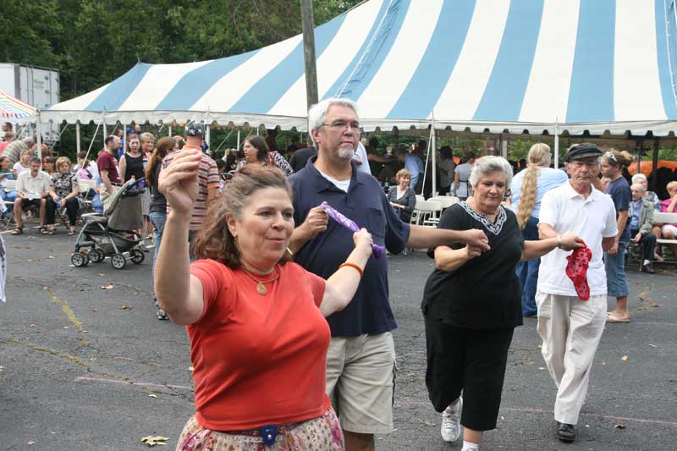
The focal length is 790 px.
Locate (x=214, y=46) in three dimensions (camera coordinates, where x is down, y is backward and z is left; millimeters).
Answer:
(-8199, -36062, 5665)

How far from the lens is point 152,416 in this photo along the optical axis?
5219 millimetres

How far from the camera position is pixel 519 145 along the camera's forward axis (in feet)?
110

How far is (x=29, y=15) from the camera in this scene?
116 ft

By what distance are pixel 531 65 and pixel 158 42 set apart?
2614 centimetres

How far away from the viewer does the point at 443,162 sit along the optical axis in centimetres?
1819

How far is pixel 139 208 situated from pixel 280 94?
18.5ft

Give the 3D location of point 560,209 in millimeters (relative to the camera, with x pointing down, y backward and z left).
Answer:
(-109, -5336, -1502)

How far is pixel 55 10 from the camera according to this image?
37062 mm

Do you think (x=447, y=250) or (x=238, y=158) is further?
(x=238, y=158)

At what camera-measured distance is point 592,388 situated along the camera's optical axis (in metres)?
6.14

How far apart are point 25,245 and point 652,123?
10729 mm

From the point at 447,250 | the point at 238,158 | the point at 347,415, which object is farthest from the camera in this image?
the point at 238,158

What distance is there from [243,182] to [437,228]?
1941mm

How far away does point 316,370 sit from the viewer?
2.50m

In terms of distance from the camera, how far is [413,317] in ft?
28.0

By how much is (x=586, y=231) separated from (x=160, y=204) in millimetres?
4592

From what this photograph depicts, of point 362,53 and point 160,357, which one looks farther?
point 362,53

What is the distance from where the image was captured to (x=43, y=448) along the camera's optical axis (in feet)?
15.4

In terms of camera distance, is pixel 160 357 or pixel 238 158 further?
pixel 238 158

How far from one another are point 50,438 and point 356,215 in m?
2.53

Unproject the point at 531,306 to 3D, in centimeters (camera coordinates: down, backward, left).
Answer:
(90, -870, -212)

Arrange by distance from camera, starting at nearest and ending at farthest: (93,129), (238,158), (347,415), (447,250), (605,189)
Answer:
1. (347,415)
2. (447,250)
3. (605,189)
4. (238,158)
5. (93,129)
